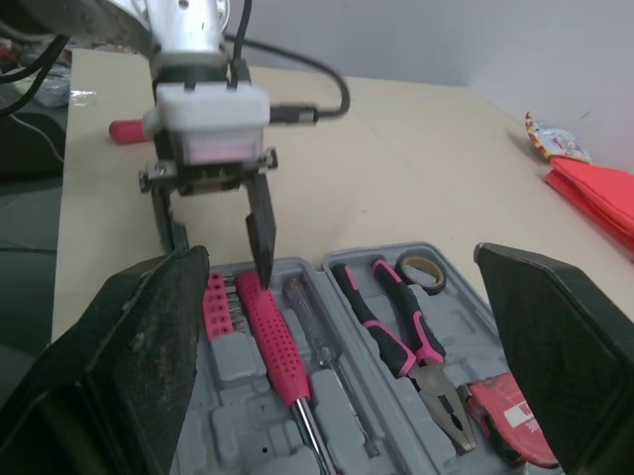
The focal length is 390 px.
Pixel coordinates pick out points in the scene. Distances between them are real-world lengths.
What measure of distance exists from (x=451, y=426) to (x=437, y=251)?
0.161 metres

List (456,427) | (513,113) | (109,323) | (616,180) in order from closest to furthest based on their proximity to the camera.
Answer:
(109,323) < (456,427) < (616,180) < (513,113)

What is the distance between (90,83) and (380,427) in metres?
0.516

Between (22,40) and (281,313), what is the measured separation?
0.780 feet

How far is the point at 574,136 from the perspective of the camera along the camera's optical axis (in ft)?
2.347

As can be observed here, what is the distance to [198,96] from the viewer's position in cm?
16.8

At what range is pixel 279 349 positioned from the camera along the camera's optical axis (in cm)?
23.6

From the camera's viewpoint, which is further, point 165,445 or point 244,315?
point 244,315

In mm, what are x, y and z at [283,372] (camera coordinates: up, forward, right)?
(-80, 225, -18)

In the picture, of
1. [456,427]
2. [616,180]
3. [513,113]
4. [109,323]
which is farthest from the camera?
[513,113]

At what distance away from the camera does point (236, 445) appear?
0.194 meters

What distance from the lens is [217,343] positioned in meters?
0.230

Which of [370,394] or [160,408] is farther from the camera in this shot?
[370,394]

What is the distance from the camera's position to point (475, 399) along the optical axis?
243mm

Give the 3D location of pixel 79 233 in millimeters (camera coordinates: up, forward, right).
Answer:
(1, 299, -181)

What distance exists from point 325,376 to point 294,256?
9.8 centimetres

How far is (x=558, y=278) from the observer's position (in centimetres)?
6.9

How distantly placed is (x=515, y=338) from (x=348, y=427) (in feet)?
0.519

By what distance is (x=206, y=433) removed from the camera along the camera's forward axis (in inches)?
7.84

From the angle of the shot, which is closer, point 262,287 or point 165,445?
point 165,445

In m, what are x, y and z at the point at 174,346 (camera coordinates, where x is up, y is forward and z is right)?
(-0.021, 0.073, -0.026)

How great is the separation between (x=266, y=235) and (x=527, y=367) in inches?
7.17

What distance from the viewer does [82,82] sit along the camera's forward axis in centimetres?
48.8
